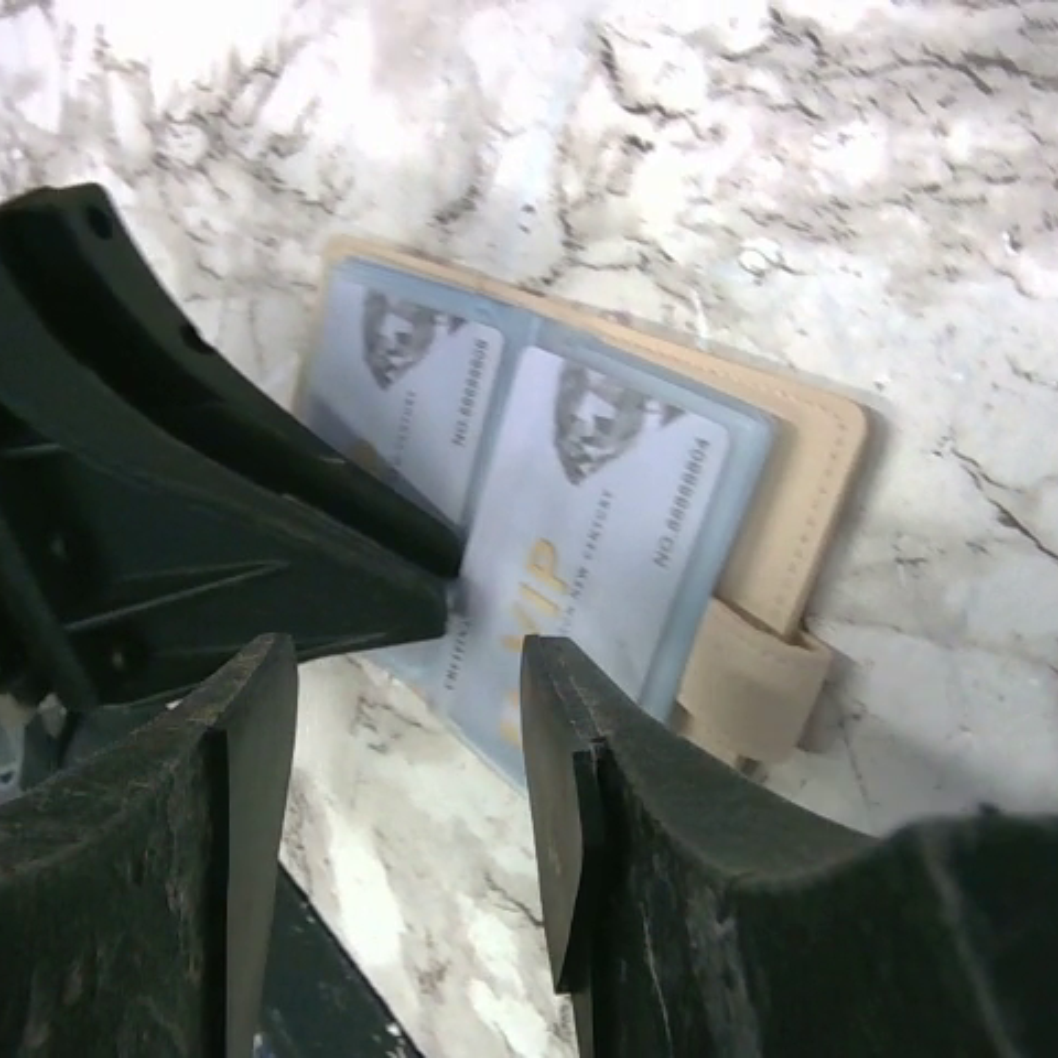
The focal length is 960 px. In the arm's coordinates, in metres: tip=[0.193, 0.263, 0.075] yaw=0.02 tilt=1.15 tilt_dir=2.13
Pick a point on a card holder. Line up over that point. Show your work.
Card holder: pixel (754, 662)
Going straight down, the gripper lands at: (621, 632)
Error right in the picture ≈ 0.026 m
Error up in the picture ≈ -0.005 m
Picture right, in the arm's axes = (cos(yaw), sin(yaw)) = (cos(0.02), sin(0.02)) = (1.000, 0.020)
Picture up, in the arm's axes = (-sin(yaw), cos(yaw)) = (-0.020, 1.000)
Move = error right × picture right + error up × picture up = 0.026 × (1.000, 0.020) + (-0.005) × (-0.020, 1.000) = (0.026, -0.004) m
New position = tip + move = (0.193, 0.263) + (0.026, -0.004) = (0.219, 0.259) m
Distance to move = √(0.026² + (-0.004)²) = 0.026 m
Lined up before the move (within 0.02 m)? 0.026 ≥ 0.02, so no
